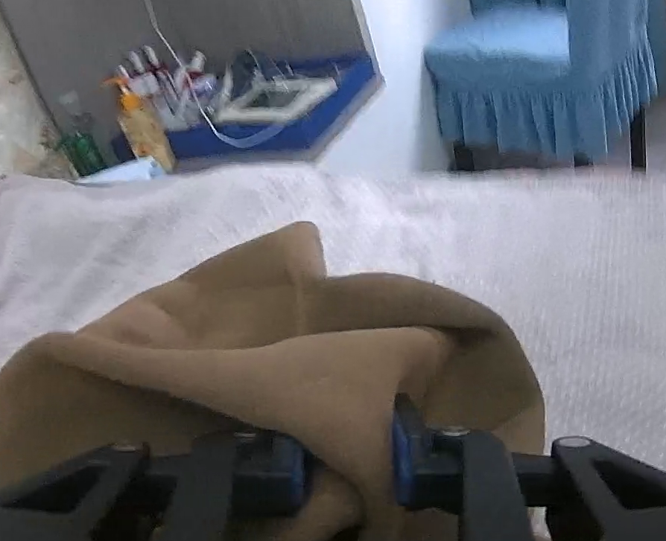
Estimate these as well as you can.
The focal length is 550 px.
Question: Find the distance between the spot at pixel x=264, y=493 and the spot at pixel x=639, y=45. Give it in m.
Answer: 1.264 meters

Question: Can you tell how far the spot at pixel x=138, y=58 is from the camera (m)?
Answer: 0.999 meters

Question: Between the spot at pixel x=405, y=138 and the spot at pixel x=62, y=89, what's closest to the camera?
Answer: The spot at pixel x=62, y=89

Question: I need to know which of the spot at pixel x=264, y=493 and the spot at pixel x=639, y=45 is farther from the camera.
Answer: The spot at pixel x=639, y=45

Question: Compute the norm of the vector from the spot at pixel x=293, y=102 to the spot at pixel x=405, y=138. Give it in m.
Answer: 0.337 meters

